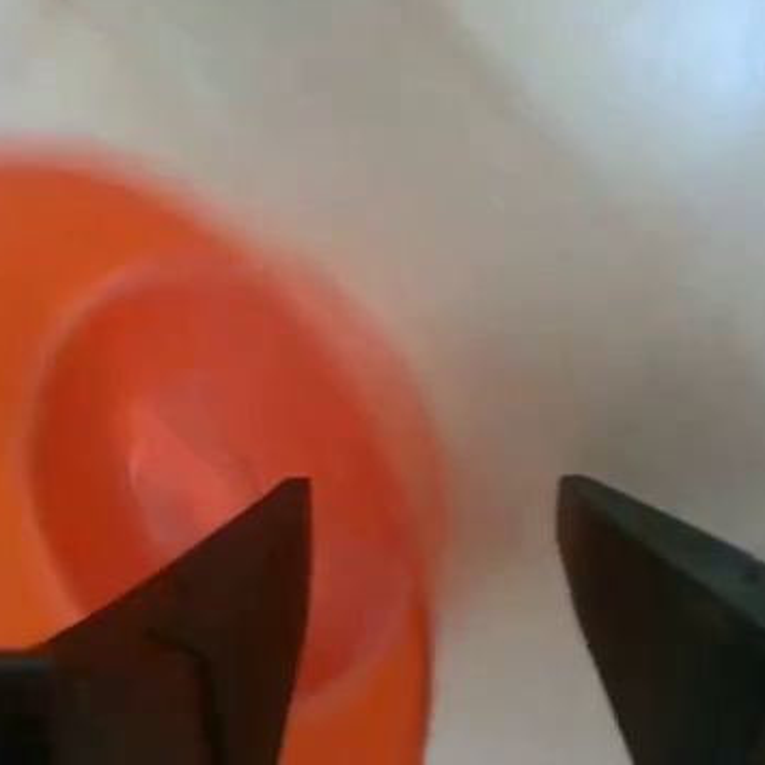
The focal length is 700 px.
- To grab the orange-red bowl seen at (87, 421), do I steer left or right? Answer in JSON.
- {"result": "left"}
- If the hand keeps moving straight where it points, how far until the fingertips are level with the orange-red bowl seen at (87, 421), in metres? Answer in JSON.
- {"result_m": 0.035}
